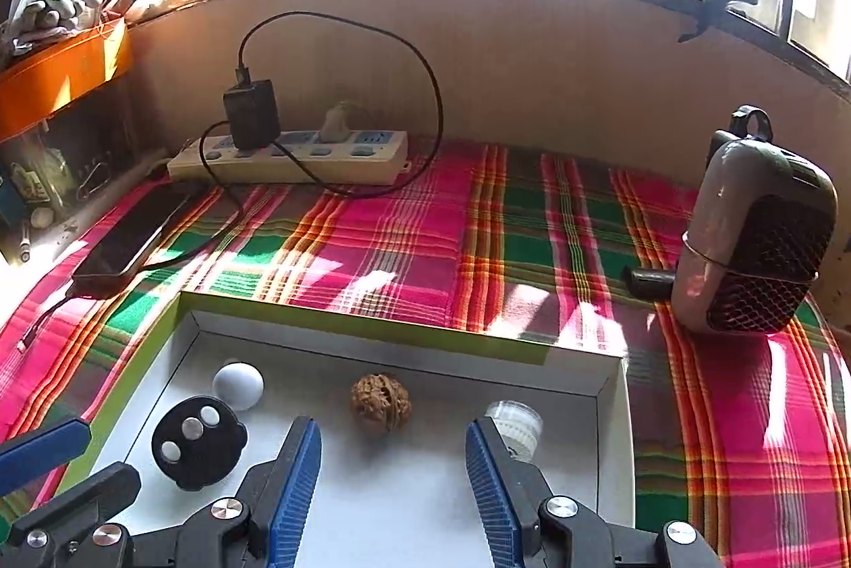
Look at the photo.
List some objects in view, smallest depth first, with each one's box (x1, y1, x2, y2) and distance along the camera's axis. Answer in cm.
1. white plastic bottle cap: [485, 401, 543, 462], 16.5 cm
2. white plastic bottle cap: [160, 440, 182, 463], 16.9 cm
3. white plastic bottle cap: [181, 417, 204, 441], 17.0 cm
4. black round disc: [151, 396, 248, 491], 17.1 cm
5. white ball: [211, 363, 263, 413], 19.1 cm
6. black smartphone: [72, 181, 209, 300], 28.4 cm
7. white power strip: [168, 130, 408, 185], 34.5 cm
8. black power adapter: [223, 67, 281, 151], 35.0 cm
9. white ball: [30, 207, 55, 230], 38.2 cm

